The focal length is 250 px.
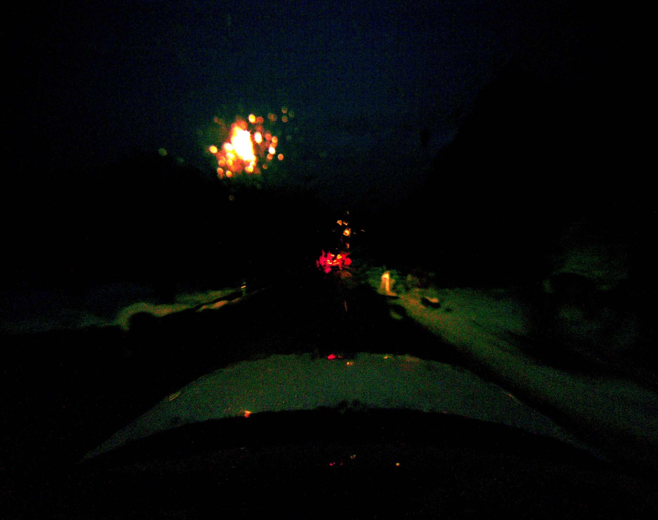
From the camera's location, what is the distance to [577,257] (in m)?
3.51

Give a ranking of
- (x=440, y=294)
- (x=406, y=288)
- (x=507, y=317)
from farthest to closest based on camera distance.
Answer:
(x=406, y=288) > (x=440, y=294) > (x=507, y=317)

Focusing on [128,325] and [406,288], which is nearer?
[128,325]

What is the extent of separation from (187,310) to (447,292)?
11047 mm

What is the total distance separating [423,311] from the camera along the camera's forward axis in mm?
7031

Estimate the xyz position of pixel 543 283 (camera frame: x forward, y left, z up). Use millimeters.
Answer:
(3558, -3034, -354)

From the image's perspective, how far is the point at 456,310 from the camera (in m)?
6.78

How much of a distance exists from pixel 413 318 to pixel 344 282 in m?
10.5

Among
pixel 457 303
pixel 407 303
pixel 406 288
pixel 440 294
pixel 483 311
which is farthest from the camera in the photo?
pixel 406 288

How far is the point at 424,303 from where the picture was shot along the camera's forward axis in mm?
7889

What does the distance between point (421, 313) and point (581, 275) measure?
12.3ft

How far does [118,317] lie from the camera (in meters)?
8.58

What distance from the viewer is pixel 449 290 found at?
420 inches

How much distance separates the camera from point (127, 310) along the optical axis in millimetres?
9332

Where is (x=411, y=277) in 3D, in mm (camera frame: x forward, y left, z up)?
(12682, -4015, -951)

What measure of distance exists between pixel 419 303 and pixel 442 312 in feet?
4.86

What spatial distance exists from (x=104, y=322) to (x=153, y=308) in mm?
2144

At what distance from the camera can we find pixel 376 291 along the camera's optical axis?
12.1m

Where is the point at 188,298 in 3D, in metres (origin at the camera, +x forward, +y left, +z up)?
(12.36, 7.29, -1.99)

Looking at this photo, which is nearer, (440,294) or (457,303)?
(457,303)

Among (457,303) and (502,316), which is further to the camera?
(457,303)

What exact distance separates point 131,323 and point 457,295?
11.2 metres

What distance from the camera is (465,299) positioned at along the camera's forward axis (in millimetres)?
8351
